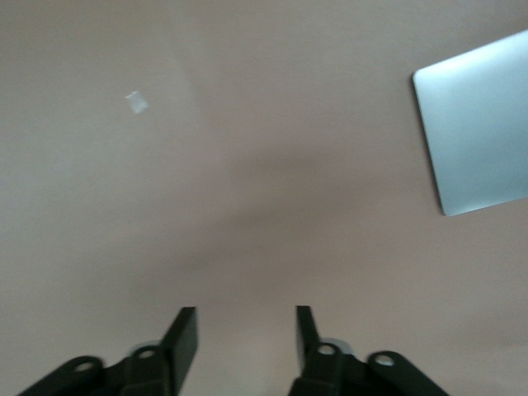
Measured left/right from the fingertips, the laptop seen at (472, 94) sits 0.275 m right.
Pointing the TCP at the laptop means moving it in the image up.
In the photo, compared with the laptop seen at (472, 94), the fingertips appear lower.
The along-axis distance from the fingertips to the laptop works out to 0.261 m.
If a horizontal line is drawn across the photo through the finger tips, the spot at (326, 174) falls above it.
